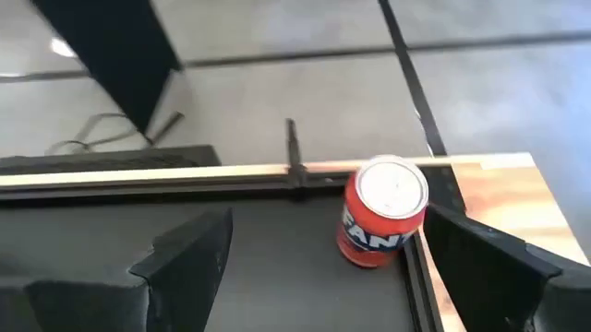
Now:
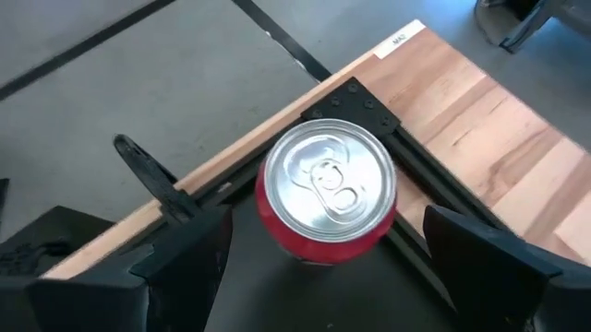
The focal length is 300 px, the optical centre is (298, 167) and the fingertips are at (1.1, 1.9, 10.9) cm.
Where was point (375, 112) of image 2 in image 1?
[450, 194]
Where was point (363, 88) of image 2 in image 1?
[453, 176]
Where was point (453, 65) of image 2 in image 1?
[540, 201]
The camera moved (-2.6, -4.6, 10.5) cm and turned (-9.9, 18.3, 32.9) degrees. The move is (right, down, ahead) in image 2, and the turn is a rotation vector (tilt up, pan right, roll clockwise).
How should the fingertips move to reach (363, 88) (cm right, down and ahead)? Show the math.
In image 1: (453, 176)
Lens distortion: small
With the camera's turn undone = (453, 176) rotated by (9.9, -18.3, -32.9) degrees = (321, 73)
Disparity in x = 321 - 363 = -42 px
Pixels from centre = 321 - 298 = 23 px
Depth = (focal length * move right - pixels from centre * move ahead) / disparity = (300 * (-2.6) - 23 * 10.5) / (-42) = (-780 - 241.5) / (-42) = -1021.5 / (-42) = 24.3 cm
Right of the camera = (x - centre x) * depth / focal length = (363 - 298) * 24.3 / 300 = 5.3 cm
Down from the camera = (y - centre y) * depth / focal length = (88 - 167) * 24.3 / 300 = -6.4 cm
From the fingertips = (right, down, depth) - fingertips = (5.3, -6.4, 24.3) - (1.1, 1.9, 10.9) = (4.2, -8.3, 13.4) cm
Between the fingers? no
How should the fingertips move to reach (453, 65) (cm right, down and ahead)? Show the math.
In image 1: (540, 201)
Lens distortion: small
With the camera's turn undone = (540, 201) rotated by (9.9, -18.3, -32.9) degrees = (389, 57)
Disparity in x = 389 - 453 = -64 px
Pixels from centre = 389 - 298 = 91 px
Depth = (focal length * move right - pixels from centre * move ahead) / disparity = (300 * (-2.6) - 91 * 10.5) / (-64) = (-780 - 955.5) / (-64) = -1735.5 / (-64) = 27.1 cm
Right of the camera: about 14.1 cm
Down from the camera: about -9.4 cm
From the fingertips = (right, down, depth) - fingertips = (14.1, -9.4, 27.1) - (1.1, 1.9, 10.9) = (13.0, -11.3, 16.2) cm
Between the fingers? no
